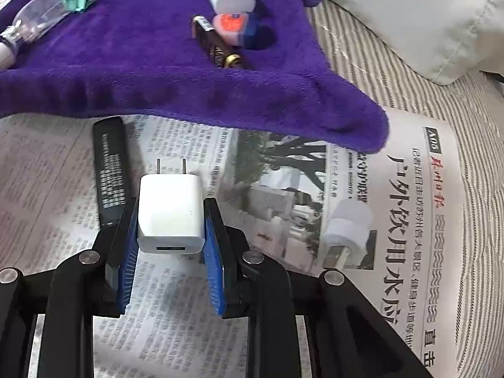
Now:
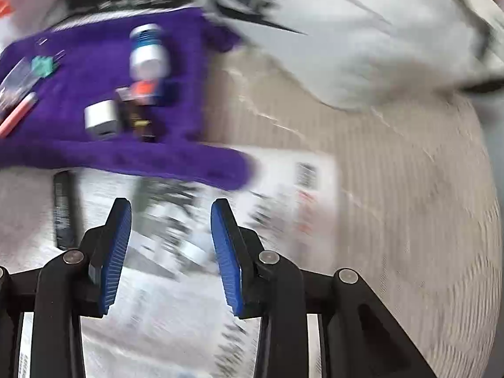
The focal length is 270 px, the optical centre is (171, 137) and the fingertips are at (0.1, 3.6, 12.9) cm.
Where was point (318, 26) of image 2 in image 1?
out of view
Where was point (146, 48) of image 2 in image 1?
out of view
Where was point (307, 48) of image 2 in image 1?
[410, 6]
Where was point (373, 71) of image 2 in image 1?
[473, 40]
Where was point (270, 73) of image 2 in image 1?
[359, 33]
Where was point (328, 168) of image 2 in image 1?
[448, 135]
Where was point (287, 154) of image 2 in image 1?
[408, 115]
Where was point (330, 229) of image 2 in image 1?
[460, 201]
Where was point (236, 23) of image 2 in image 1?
out of view
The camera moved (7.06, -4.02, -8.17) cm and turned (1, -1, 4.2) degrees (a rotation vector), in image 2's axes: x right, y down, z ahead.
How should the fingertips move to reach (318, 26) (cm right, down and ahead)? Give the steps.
Same point in image 1: out of view, so can't triangulate
Depth by eye ≈ 19.5 cm
Right of the camera ≈ 12.7 cm
Down from the camera ≈ -9.6 cm
From the fingertips = (right, down, depth) − fingertips = (12.7, -9.6, 19.5) − (0.1, 3.6, 12.9) = (12.6, -13.2, 6.6) cm
Is that point where the fingertips would close? no
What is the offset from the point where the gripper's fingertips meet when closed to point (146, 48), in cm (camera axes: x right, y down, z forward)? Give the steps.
Same point in image 1: out of view, so can't triangulate
Depth by eye ≈ 28.3 cm
Right of the camera ≈ -2.7 cm
Down from the camera ≈ -9.7 cm
From the fingertips = (right, down, depth) − fingertips = (-2.7, -9.7, 28.3) − (0.1, 3.6, 12.9) = (-2.8, -13.3, 15.4) cm
Is that point where the fingertips would close? no
